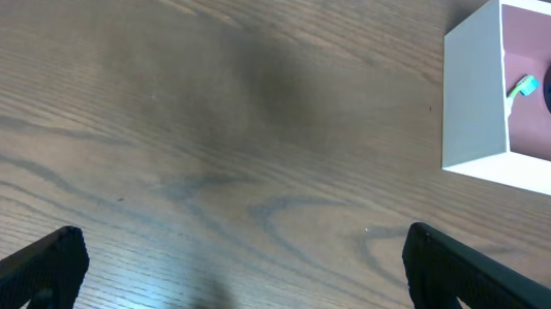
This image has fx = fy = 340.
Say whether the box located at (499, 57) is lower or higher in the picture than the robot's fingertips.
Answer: higher
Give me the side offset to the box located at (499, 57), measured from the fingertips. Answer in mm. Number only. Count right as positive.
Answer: 271
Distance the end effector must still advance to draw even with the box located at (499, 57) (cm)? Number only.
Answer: 26.9
